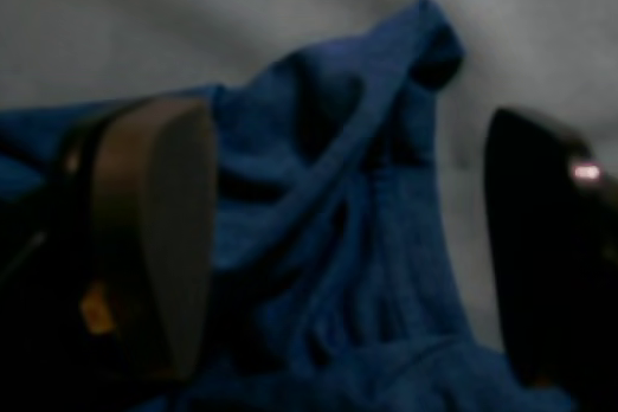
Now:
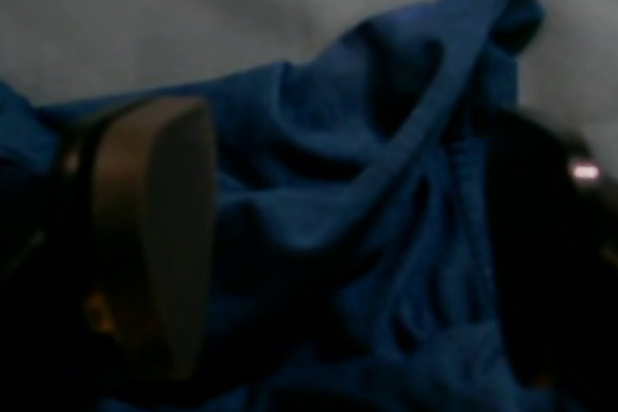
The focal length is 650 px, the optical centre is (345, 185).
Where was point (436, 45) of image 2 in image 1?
[358, 81]
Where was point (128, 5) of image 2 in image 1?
[67, 17]
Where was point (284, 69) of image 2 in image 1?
[217, 92]
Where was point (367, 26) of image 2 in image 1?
[298, 56]
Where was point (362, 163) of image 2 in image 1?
[285, 187]
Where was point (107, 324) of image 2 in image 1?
on the gripper
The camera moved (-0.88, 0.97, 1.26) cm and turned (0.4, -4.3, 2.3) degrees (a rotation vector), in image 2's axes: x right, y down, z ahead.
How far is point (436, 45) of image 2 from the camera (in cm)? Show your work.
Match in image 1: (358, 81)
Lens distortion: small
Corrected for the turn = (358, 81) rotated by (-0.4, 4.3, -2.3) degrees = (403, 84)
Disparity in y = 84 - 45 = 39 px
Pixels from centre = 84 - 185 = -101 px
Depth = (focal length * move down - pixels from centre * move ahead) / disparity = (650 * 0.97 - (-101) * 1.26) / 39 = (630.5 - (-127.26)) / 39 = 757.76 / 39 = 19.4 cm
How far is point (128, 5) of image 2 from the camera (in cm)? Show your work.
Match in image 1: (67, 17)
Lens distortion: small
Corrected for the turn = (67, 17) rotated by (-0.4, 4.3, -2.3) degrees = (117, 37)
Disparity in y = 37 - 5 = 32 px
Pixels from centre = 37 - 185 = -148 px
Depth = (focal length * move down - pixels from centre * move ahead) / disparity = (650 * 0.97 - (-148) * 1.26) / 32 = (630.5 - (-186.48)) / 32 = 816.98 / 32 = 25.5 cm
